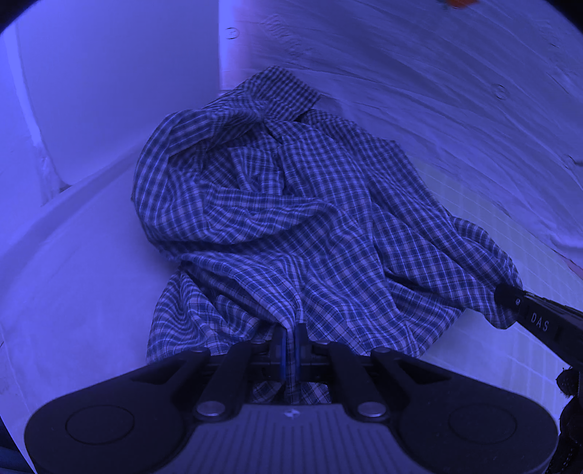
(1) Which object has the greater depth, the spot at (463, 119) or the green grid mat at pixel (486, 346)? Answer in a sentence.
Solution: Between the spot at (463, 119) and the green grid mat at pixel (486, 346), the object deeper in the scene is the spot at (463, 119).
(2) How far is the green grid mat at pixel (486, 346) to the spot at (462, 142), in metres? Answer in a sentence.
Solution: The 3D distance between the green grid mat at pixel (486, 346) and the spot at (462, 142) comes to 0.384m.
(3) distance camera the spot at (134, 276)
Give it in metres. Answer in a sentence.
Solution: The distance from the camera to the spot at (134, 276) is 0.229m.
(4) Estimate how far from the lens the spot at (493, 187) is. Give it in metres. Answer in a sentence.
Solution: From where the picture was taken, the spot at (493, 187) is about 0.400m away.
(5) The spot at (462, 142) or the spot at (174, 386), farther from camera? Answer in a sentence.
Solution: Between the spot at (462, 142) and the spot at (174, 386), the more distant from the lens is the spot at (462, 142).
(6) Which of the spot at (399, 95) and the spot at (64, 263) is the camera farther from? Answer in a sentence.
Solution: Looking at the spot at (399, 95) and the spot at (64, 263), the one further back is the spot at (399, 95).
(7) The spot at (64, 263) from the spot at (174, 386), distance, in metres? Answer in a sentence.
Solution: The direct distance between the spot at (64, 263) and the spot at (174, 386) works out to 0.270m.
